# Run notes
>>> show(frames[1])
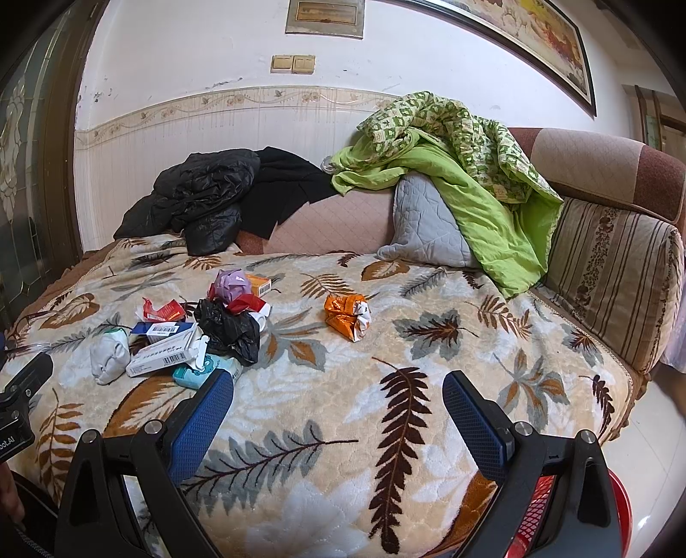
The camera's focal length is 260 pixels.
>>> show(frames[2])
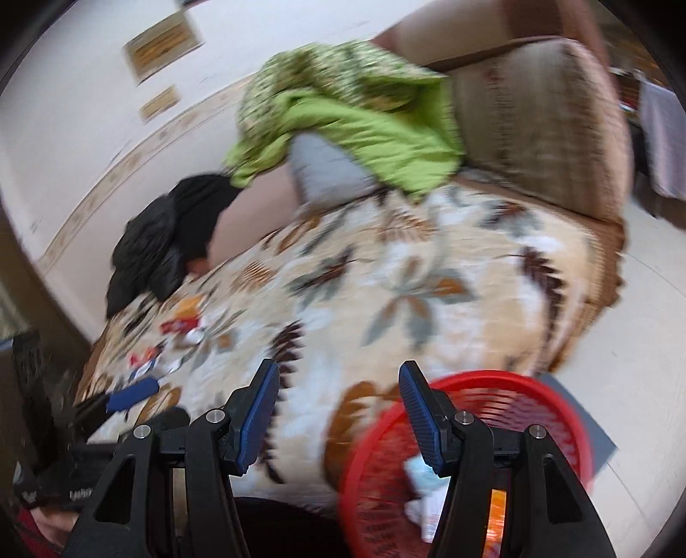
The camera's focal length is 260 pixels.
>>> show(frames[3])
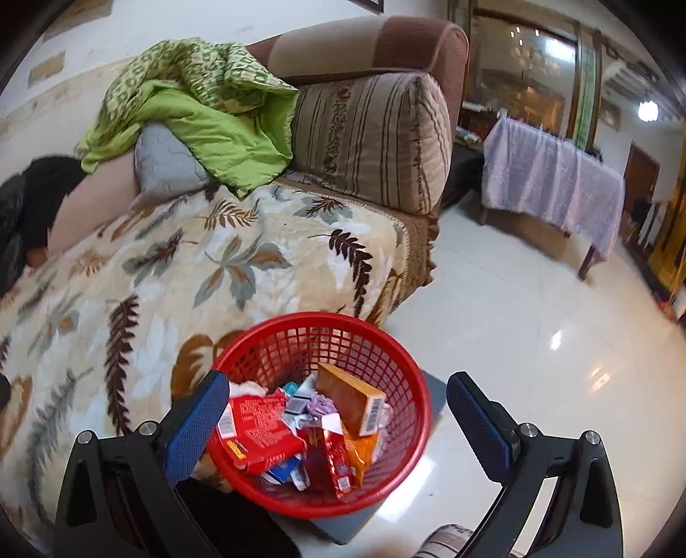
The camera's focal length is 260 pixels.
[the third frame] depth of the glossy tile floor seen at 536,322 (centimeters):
90.3
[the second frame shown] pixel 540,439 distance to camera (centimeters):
5.6
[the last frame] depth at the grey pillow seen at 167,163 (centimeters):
54.4
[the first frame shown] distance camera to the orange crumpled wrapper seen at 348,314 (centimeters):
38.9
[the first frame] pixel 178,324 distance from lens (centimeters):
32.1
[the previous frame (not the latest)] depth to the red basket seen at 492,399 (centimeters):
20.7
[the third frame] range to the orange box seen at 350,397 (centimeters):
25.3
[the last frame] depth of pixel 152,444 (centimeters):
5.4
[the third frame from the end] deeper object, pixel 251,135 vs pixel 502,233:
pixel 251,135
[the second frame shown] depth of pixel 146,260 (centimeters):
71.0
